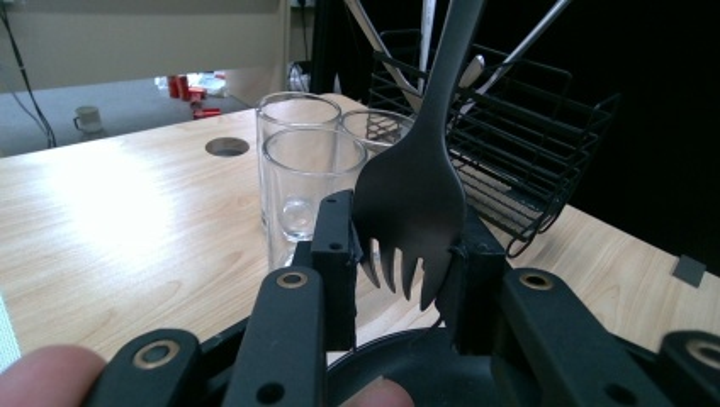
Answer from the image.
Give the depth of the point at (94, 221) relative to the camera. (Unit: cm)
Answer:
The point at (94, 221) sits about 29.9cm away.
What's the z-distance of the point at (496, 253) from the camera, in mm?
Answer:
Roughly 74mm from the viewpoint.
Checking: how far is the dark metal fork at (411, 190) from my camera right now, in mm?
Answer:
It's about 83mm away.
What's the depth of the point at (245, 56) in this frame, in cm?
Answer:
Looks like 169.2cm.
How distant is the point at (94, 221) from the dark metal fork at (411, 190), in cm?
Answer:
Around 31.6cm, point to point.
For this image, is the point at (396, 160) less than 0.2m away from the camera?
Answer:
Yes
